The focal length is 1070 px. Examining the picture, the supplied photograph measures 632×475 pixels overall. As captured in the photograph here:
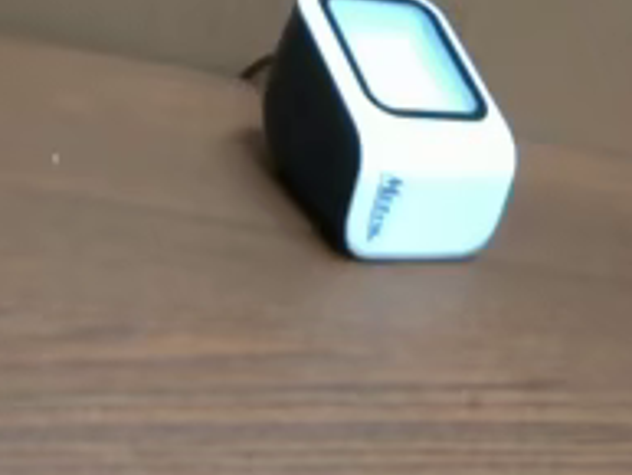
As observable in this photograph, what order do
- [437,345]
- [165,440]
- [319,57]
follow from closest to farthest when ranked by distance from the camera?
[165,440] < [437,345] < [319,57]

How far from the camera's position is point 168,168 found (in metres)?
0.51

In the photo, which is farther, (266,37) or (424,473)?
(266,37)

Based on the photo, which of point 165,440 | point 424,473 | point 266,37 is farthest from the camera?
point 266,37

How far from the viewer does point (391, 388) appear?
0.42 metres

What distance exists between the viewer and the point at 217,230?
1.561 feet

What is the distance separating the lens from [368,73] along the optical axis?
0.50m

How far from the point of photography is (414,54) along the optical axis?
20.52 inches

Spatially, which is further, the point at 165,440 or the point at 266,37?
the point at 266,37

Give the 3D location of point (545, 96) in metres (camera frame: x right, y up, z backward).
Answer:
(0.139, 0.087, -0.694)

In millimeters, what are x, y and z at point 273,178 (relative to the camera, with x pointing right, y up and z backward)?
(-23, 29, -539)

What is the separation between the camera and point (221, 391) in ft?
1.25

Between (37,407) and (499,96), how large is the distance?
425 mm

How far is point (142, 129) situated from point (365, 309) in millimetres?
157

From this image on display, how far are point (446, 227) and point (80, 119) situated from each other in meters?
0.18

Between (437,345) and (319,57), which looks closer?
(437,345)

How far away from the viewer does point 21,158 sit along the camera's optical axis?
473mm

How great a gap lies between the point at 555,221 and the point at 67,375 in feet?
1.09

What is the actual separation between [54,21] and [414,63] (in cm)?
21.3

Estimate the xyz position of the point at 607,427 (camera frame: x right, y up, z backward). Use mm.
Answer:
(115, -76, -447)

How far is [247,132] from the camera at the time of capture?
57.4 centimetres

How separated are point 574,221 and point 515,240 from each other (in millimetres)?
60

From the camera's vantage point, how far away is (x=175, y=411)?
364mm
